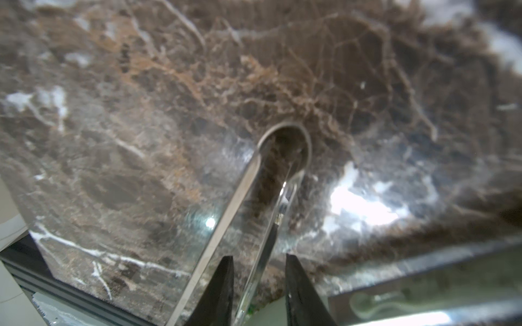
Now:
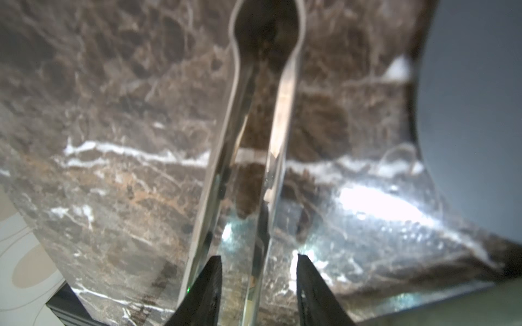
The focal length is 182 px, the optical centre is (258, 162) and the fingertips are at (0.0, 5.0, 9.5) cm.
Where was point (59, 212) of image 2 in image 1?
[19, 103]
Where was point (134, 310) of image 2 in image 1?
[108, 264]
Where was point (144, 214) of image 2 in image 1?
[141, 100]
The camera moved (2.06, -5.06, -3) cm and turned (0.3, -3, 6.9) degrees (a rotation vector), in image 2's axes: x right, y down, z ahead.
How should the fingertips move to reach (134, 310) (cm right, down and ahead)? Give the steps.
In image 1: (108, 264)
Lens distortion: small, but non-square pixels can throw off triangulation
Estimated depth: about 20.3 cm
Right of the camera: about -13.9 cm
Down from the camera: about 15.4 cm
Offset = (right, down, depth) - fingertips = (-13.9, 15.4, 20.3) - (0.0, 5.0, 9.5) = (-13.9, 10.4, 10.8) cm
If I closed now, would that point be between the fingertips? no
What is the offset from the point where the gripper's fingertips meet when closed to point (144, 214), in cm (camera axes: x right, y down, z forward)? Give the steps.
In image 1: (141, 100)
Lens distortion: small
With the camera's turn undone = (141, 100) rotated by (-0.3, 3, -6.9) degrees = (148, 116)
Parallax in y = 116 - 214 = -98 px
Pixels from centre = 116 - 162 = -46 px
Depth = (focal length * move down - pixels from centre * move ahead) / parallax = (182 * (-5.06) - (-46) * (-3)) / (-98) = (-920.92 - 138) / (-98) = -1058.92 / (-98) = 10.8 cm
Right of the camera: about -6.8 cm
Down from the camera: about 2.9 cm
Offset = (right, down, depth) - fingertips = (-6.8, 2.9, 10.8) - (0.0, 5.0, 9.5) = (-6.8, -2.1, 1.3) cm
If I closed now, would that point be between the fingertips? no
